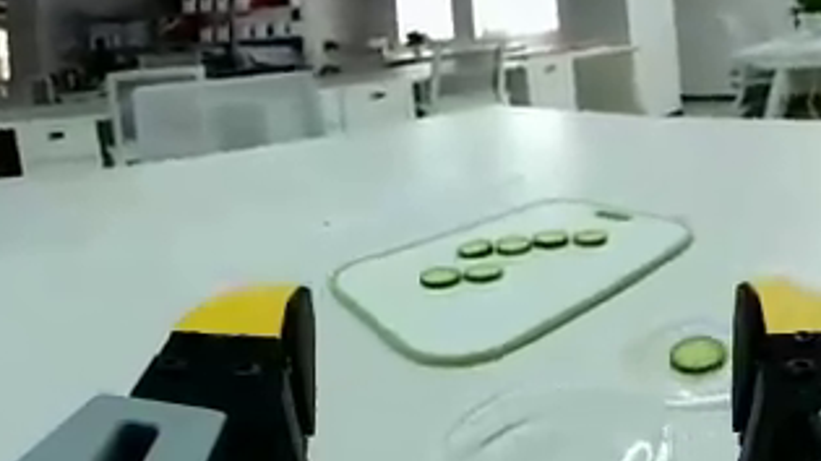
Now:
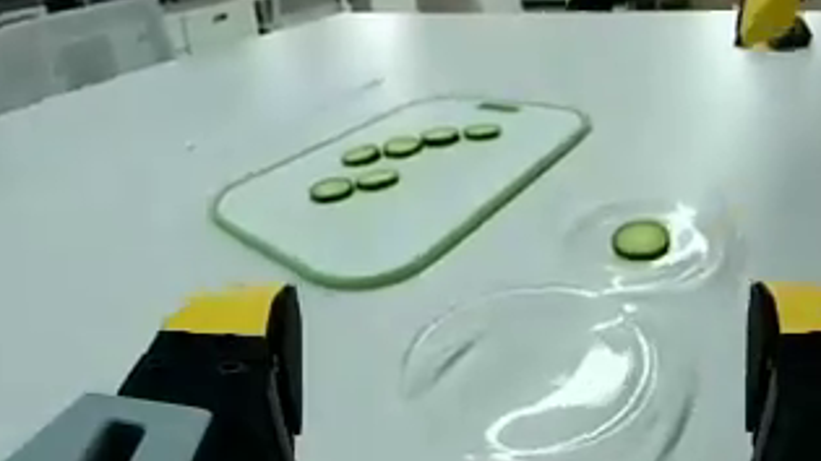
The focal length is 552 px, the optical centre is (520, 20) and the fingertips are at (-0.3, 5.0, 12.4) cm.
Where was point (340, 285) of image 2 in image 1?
[427, 360]
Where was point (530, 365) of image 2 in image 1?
[569, 450]
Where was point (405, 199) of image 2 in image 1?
[503, 293]
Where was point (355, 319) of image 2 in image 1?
[430, 390]
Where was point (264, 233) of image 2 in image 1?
[372, 308]
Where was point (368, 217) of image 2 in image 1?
[466, 305]
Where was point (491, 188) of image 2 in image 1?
[584, 291]
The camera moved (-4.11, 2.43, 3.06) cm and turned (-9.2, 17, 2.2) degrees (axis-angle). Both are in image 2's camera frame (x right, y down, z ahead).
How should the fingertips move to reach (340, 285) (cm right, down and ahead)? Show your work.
Same point in image 1: (427, 360)
Lens distortion: too large to triangulate
Depth by eye ≈ 26.2 cm
Right of the camera ≈ -9.7 cm
Down from the camera ≈ 14.3 cm
Offset = (right, down, depth) - fingertips = (-9.7, 14.3, 26.2) - (-0.3, 5.0, 12.4) = (-9.4, 9.3, 13.8) cm
Between the fingers? no
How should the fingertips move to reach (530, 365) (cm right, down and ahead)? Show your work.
Same point in image 1: (569, 450)
Lens distortion: too large to triangulate
Depth by eye ≈ 20.0 cm
Right of the camera ≈ 0.4 cm
Down from the camera ≈ 14.5 cm
Offset = (right, down, depth) - fingertips = (0.4, 14.5, 20.0) - (-0.3, 5.0, 12.4) = (0.7, 9.5, 7.6) cm
Between the fingers? no
